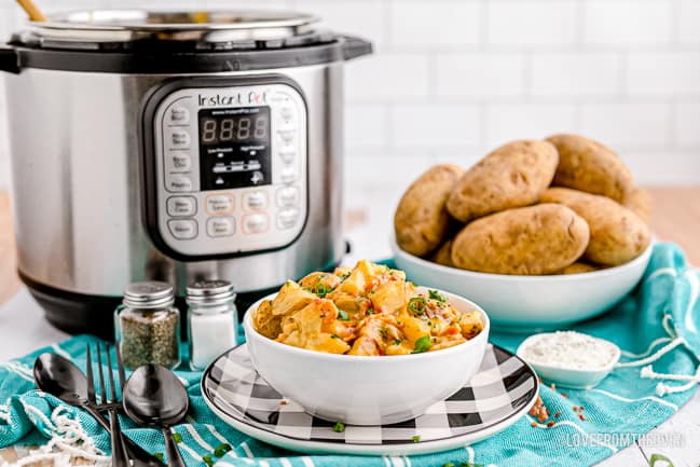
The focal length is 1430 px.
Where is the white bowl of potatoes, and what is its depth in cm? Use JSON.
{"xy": [527, 232], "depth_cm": 109.2}
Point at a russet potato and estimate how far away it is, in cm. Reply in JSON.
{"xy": [522, 241], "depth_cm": 109.3}
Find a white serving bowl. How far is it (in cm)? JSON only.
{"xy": [530, 291], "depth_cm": 109.4}
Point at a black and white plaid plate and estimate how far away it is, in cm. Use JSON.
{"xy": [318, 435], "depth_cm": 91.4}
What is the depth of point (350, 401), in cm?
90.2
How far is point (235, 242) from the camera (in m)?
1.102
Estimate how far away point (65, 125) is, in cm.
107.8
